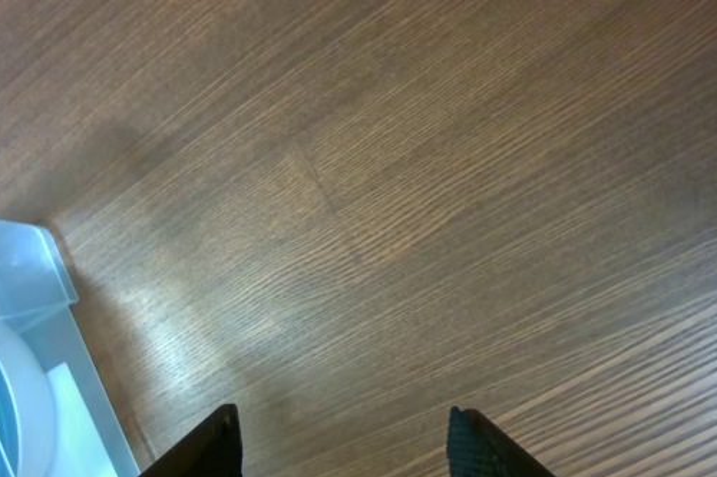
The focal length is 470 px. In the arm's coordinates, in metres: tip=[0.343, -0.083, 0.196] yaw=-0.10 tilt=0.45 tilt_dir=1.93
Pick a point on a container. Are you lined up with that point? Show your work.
Container: pixel (15, 446)
Where the gripper would land: (426, 304)
Error right in the image: about -0.260 m
Error up in the image: about -0.095 m
Image right, in the arm's axes = (cos(yaw), sin(yaw)) = (cos(-0.10), sin(-0.10)) = (0.995, -0.100)
Image up, in the arm's axes = (-sin(yaw), cos(yaw)) = (0.100, 0.995)
Move = error right * image right + error up * image up = -0.260 * (0.995, -0.100) + (-0.095) * (0.100, 0.995) = (-0.268, -0.069) m
Target = tip + move = (0.343, -0.083) + (-0.268, -0.069) = (0.075, -0.152) m
Distance to move = sqrt((-0.268)^2 + (-0.069)^2) = 0.277 m
Lined up (within 0.02 m)? 0.277 >= 0.02, so no
